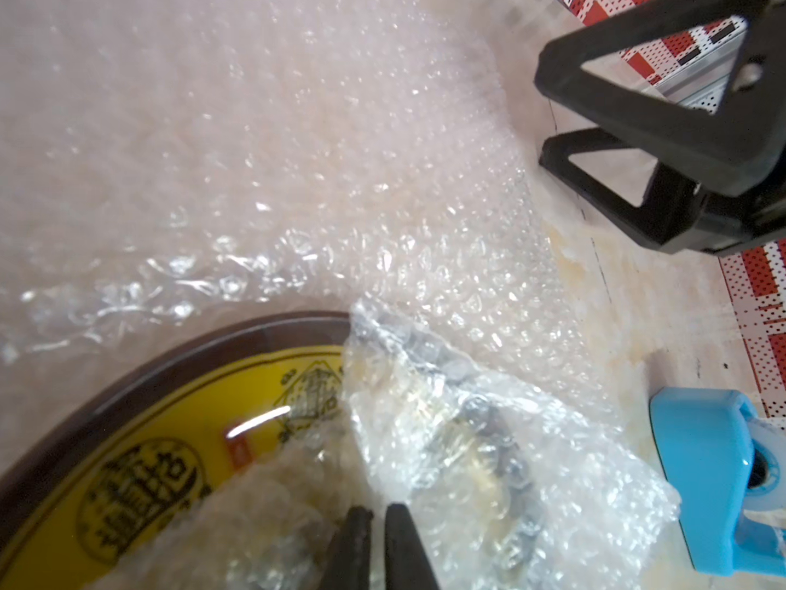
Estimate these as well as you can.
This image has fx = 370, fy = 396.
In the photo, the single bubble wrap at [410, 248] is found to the right of the gripper.
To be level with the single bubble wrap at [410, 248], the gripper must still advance 6.8 cm.
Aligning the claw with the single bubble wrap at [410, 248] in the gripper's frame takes 1.5 cm right and 4.8 cm up.
